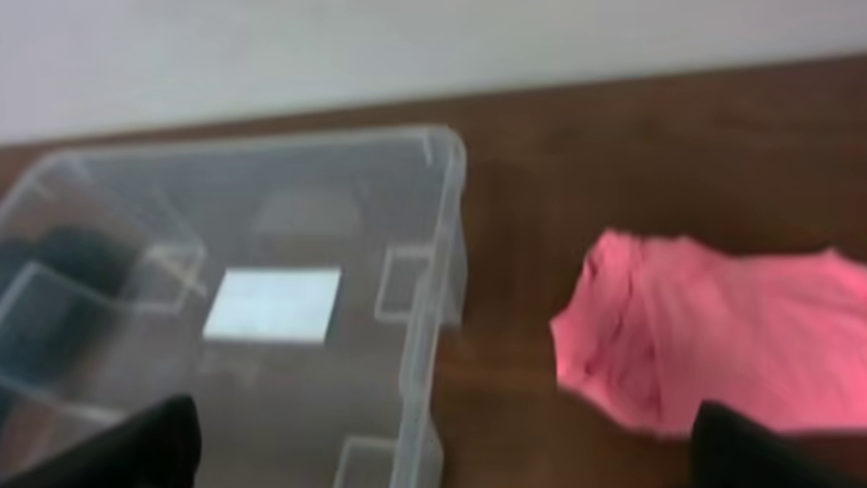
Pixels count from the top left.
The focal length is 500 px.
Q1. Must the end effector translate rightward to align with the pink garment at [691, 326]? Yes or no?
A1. Yes.

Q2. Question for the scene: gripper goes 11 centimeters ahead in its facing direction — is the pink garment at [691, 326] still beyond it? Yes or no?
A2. Yes.

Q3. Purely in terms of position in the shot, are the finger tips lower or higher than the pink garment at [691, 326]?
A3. Lower.

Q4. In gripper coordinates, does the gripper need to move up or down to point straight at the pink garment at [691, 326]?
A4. Down.

